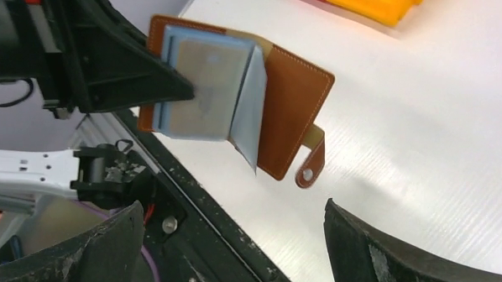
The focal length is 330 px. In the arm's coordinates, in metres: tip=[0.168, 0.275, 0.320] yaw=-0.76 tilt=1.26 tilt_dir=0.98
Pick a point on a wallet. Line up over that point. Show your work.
Wallet: at (299, 86)
Where the gripper would land: (356, 258)
Gap right in the image ≈ 0.009 m (measured in the arm's xy plane; from this camera angle, the point appears left of the landing spot)
Gap up in the image ≈ 0.116 m
Image right, in the arm's axes = (cos(yaw), sin(yaw)) = (cos(-0.76), sin(-0.76)) = (0.725, -0.689)
Image up, in the arm's axes = (-sin(yaw), cos(yaw)) = (0.689, 0.725)
Move = gap right · image right + gap up · image up = 0.009 · (0.725, -0.689) + 0.116 · (0.689, 0.725) = (0.086, 0.078) m
Goal = tip + move = (0.168, 0.275) + (0.086, 0.078) = (0.254, 0.353) m
Distance to move = √(0.086² + 0.078²) = 0.116 m
Lined up to begin with (within 0.02 m)? 0.116 ≥ 0.02, so no
